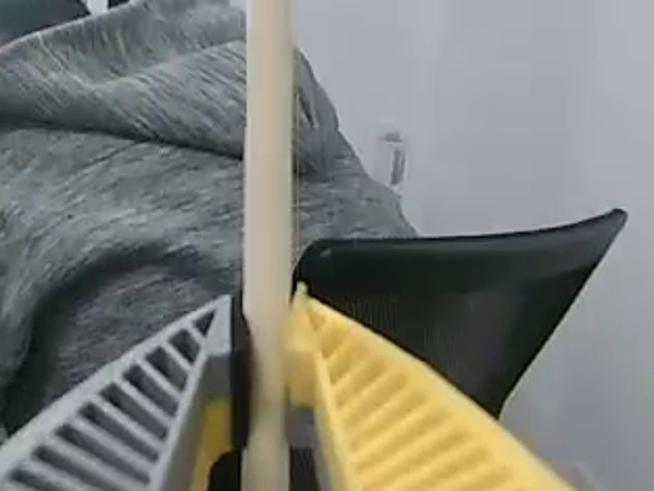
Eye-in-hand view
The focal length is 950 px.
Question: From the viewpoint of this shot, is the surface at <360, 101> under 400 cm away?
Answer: Yep

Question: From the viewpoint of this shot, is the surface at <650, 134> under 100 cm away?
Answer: Nope

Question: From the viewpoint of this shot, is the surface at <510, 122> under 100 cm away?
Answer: Nope

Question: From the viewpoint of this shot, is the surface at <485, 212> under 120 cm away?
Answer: Nope

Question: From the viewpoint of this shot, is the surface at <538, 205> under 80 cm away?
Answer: Nope

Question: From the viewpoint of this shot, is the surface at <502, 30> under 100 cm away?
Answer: Nope

